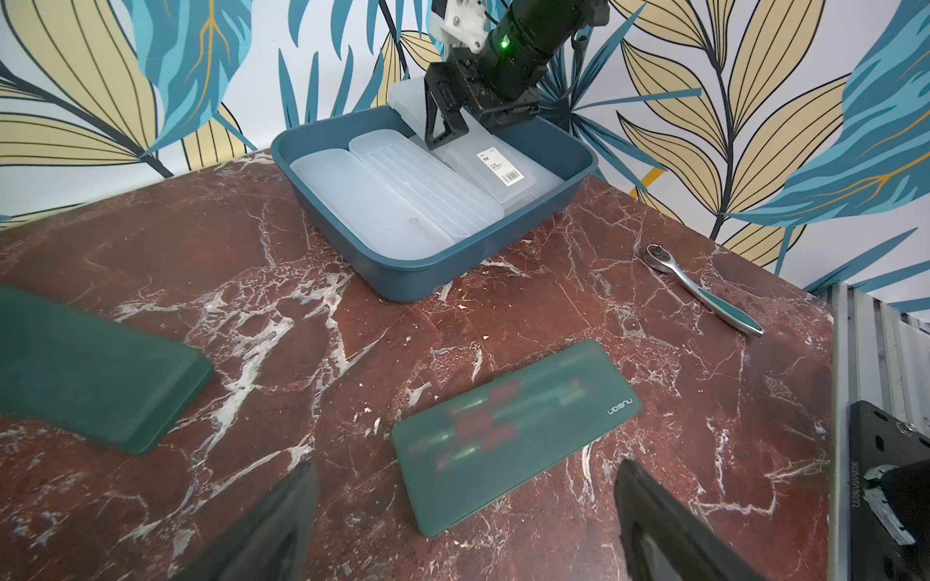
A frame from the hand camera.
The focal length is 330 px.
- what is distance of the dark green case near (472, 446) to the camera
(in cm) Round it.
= 23
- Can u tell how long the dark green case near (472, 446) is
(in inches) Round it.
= 8
